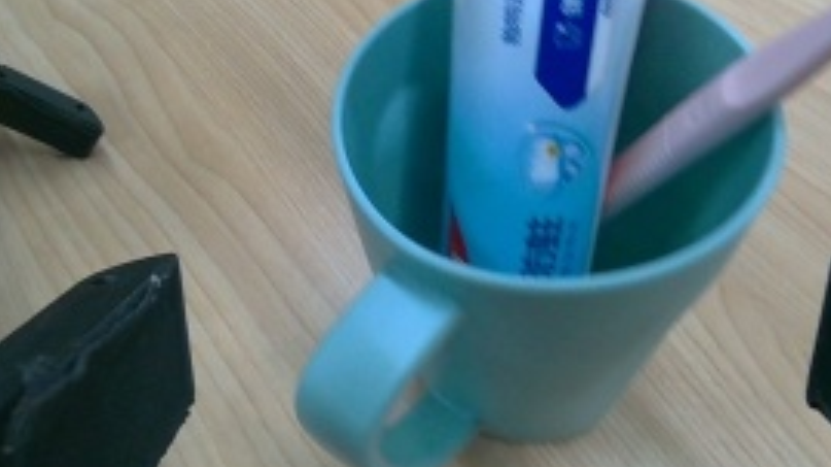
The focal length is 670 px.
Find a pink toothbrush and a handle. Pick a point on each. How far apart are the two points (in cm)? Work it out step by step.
Pink toothbrush: at (733, 97), depth ≈ 12.4 cm
Handle: at (390, 335), depth ≈ 11.5 cm
Gap across the image ≈ 7.6 cm
Depth gap = 12.4 − 11.5 = 0.9 cm
Distance = √(gap across the image² + depth gap²) = √(7.6² + 0.9²) = 7.7 cm
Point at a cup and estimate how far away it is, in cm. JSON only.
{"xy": [468, 354], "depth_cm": 14.0}
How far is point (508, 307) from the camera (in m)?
0.115
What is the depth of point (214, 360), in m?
0.214
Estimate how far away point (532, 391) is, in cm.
15.0
